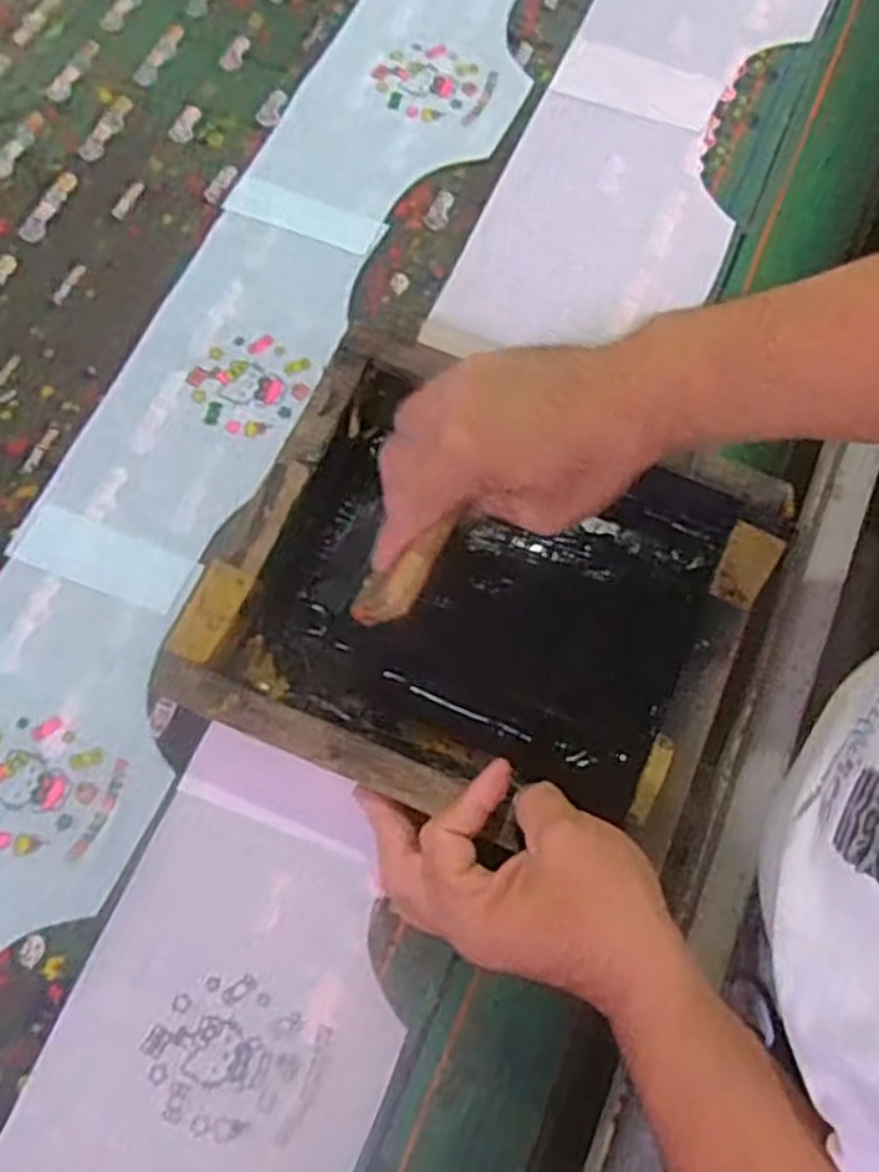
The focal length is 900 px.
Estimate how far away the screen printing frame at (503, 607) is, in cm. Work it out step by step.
Opposite edges: (226, 520), (717, 711)
Physical size ≈ 30.4 cm
Apparent size = sqrt((717 - 226)^2 + (711 - 520)^2) = 527 px
Depth = focal length * physical size / apparent size = 900 * 30.4 / 527 = 51.9 cm
